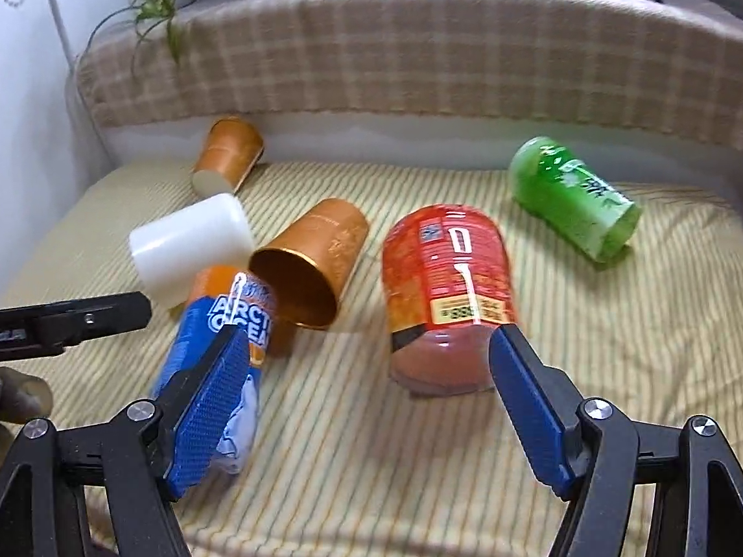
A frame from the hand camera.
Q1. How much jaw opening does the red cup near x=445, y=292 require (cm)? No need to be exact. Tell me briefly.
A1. Around 7 centimetres across.

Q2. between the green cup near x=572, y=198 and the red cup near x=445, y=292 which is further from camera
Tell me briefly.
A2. It would be the green cup.

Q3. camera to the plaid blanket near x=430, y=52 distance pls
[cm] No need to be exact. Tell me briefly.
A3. Estimated at 36 centimetres.

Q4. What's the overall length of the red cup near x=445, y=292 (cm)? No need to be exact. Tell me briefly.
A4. That's around 12 centimetres.

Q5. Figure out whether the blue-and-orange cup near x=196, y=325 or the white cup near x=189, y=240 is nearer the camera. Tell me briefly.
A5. The blue-and-orange cup is nearer.

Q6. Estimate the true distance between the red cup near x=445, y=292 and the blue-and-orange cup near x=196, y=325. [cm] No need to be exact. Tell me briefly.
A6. I'd say 14 centimetres.

